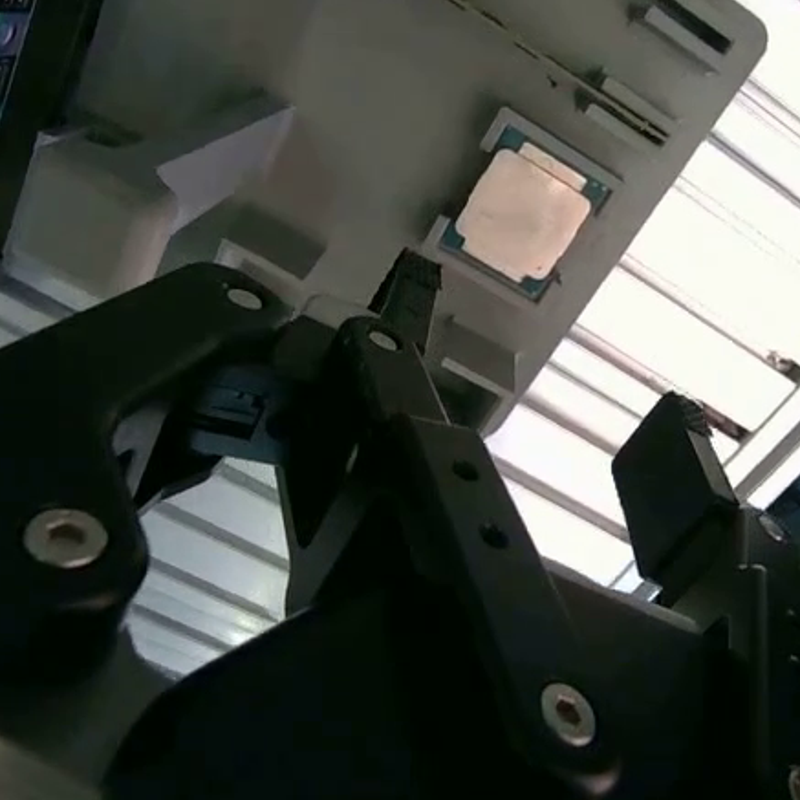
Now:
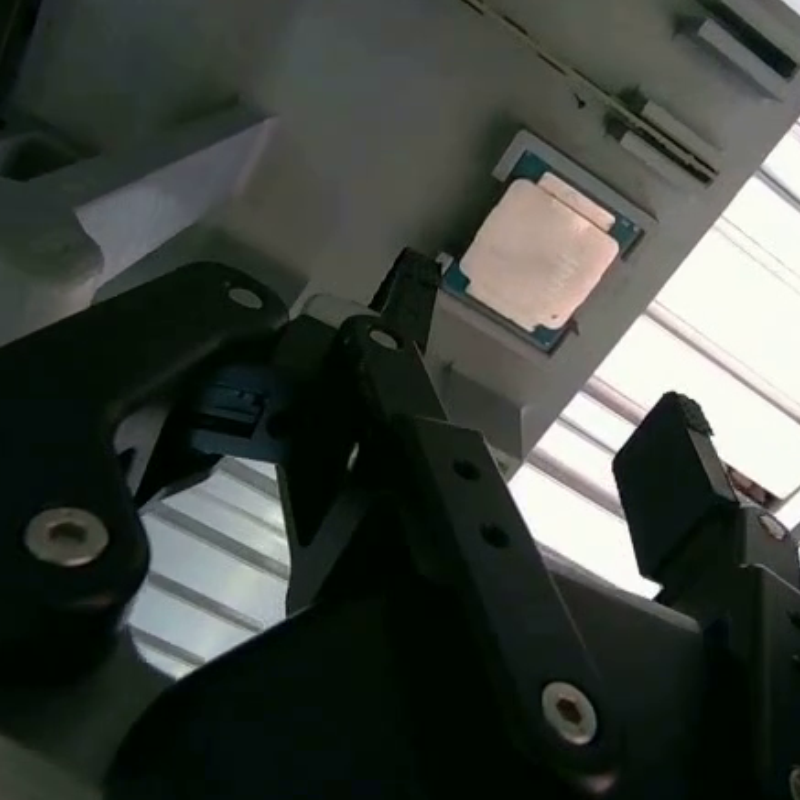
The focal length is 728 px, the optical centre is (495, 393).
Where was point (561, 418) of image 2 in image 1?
[550, 363]
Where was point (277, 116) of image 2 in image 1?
[296, 105]
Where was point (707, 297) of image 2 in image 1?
[672, 249]
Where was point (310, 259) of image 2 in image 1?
[327, 227]
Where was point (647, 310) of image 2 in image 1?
[619, 262]
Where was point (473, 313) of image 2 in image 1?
[468, 268]
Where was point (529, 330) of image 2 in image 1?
[518, 281]
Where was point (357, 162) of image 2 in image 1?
[365, 141]
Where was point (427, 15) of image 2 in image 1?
[420, 13]
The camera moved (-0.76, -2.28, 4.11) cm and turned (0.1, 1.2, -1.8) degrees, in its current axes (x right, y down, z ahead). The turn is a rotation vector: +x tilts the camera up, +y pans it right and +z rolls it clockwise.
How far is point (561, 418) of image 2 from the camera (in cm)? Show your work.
Match in image 1: (550, 363)
Lens distortion: small
Without the rotation = (550, 363) rotated by (-0.1, -1.2, 1.8) degrees = (536, 366)
Shift in y = 366 − 418 = -52 px
Pixels from centre = 366 − 393 = -27 px
Depth = (focal length × move down − pixels from centre × move ahead) / shift = (728 × (-2.28) − (-27) × 4.11) / (-52) = (-1659.84 − (-110.97)) / (-52) = -1548.87 / (-52) = 29.8 cm
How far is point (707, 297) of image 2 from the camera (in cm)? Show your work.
Match in image 1: (672, 249)
Lens distortion: small
Without the rotation = (672, 249) rotated by (-0.1, -1.2, 1.8) degrees = (660, 256)
Shift in x = 660 − 707 = -47 px
Pixels from centre = 660 − 495 = 165 px
Depth = (focal length × move right − pixels from centre × move ahead) / shift = (728 × (-0.76) − 165 × 4.11) / (-47) = (-553.28 − 678.15) / (-47) = -1231.43 / (-47) = 26.2 cm
